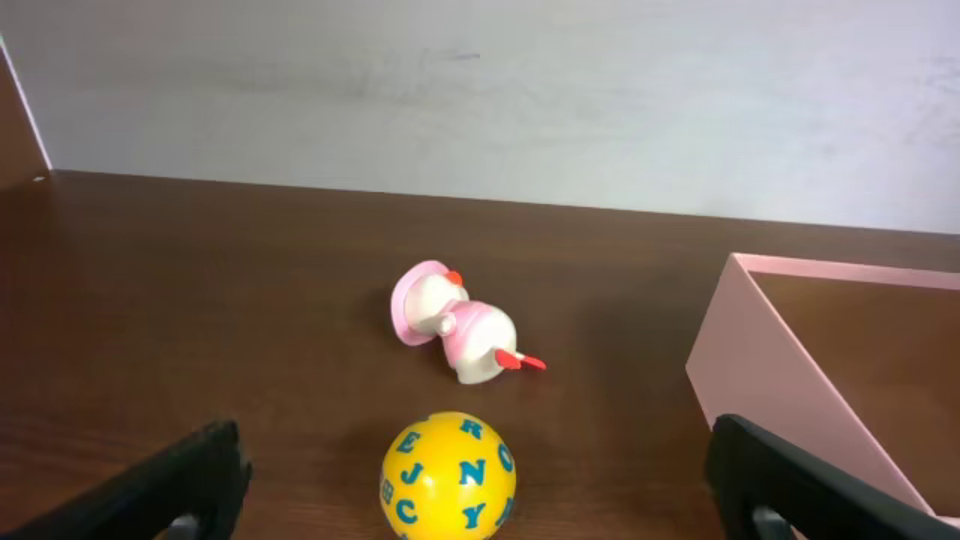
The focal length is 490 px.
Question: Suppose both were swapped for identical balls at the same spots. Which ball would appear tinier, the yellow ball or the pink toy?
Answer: The pink toy

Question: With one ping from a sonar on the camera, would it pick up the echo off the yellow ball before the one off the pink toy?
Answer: Yes

